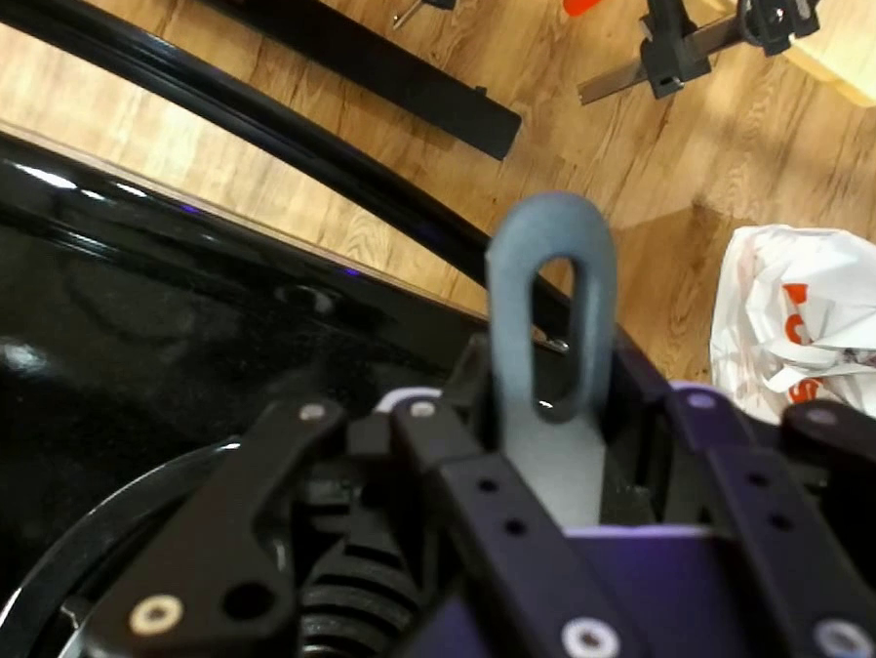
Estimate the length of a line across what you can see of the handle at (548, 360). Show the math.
Real size ≈ 2.7 cm
Edge pixels: (491, 362), (612, 359)
Size in the image = √((612 − 491)² + (362 − 359)²) = 121 px
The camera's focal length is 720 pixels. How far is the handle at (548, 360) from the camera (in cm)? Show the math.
Depth = focal length × real size / size in the image = 720 × 2.7 / 121 = 16.1 cm
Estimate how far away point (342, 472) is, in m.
0.12
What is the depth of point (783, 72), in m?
1.40
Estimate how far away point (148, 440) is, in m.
0.26
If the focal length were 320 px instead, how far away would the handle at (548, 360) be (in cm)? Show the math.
Depth = focal length × real size / size in the image = 320 × 2.7 / 121 = 7.1 cm
